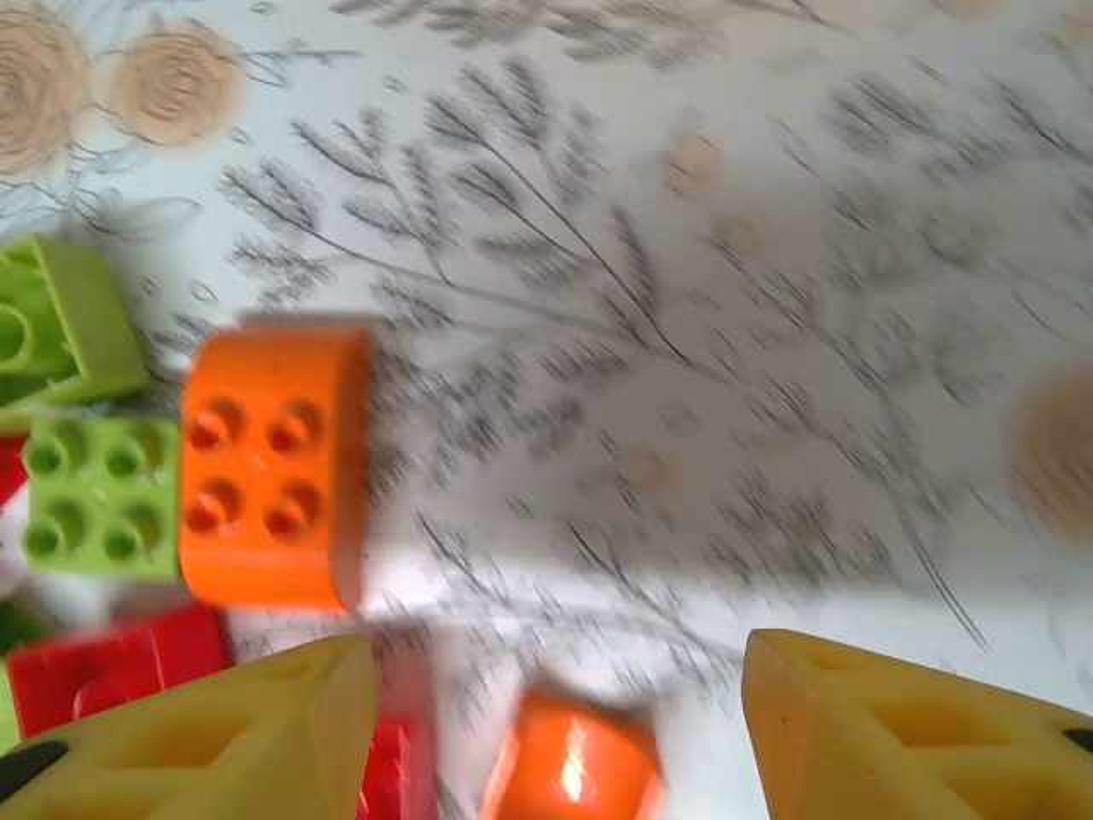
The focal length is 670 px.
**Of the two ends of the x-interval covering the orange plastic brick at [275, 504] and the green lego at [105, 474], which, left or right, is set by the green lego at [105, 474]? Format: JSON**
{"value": "left"}

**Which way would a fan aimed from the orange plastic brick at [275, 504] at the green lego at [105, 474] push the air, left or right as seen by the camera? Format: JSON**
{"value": "left"}

